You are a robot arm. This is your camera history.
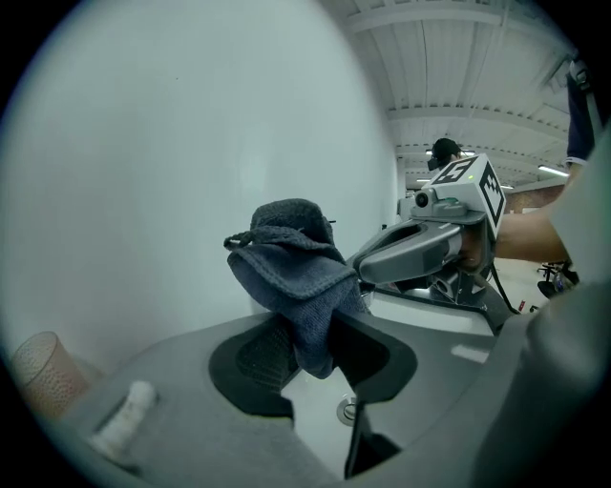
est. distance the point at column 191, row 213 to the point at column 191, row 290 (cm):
9.6
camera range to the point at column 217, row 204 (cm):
17.2
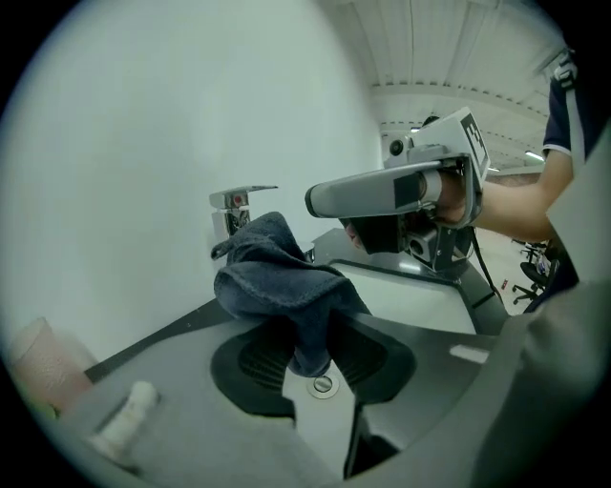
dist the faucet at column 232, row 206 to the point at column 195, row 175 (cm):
10.0
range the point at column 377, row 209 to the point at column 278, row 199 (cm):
29.2
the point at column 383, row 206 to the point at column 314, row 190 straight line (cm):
4.7
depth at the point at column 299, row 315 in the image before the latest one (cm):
7.2
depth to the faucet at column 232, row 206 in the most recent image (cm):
16.2
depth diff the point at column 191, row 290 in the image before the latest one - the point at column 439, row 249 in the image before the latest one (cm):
5.5
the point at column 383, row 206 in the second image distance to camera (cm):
8.6
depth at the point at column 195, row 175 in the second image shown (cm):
17.5
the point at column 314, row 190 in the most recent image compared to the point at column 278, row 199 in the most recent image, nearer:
point at column 314, row 190 in the most recent image
